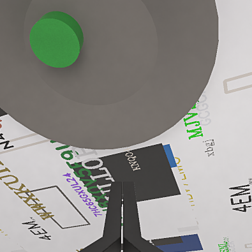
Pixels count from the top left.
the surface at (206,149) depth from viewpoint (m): 0.242
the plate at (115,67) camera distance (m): 0.188
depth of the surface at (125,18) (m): 0.166
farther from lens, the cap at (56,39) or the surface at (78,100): surface at (78,100)
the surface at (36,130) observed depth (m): 0.210
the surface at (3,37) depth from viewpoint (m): 0.172
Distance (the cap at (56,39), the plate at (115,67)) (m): 0.046
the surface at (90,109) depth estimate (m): 0.211
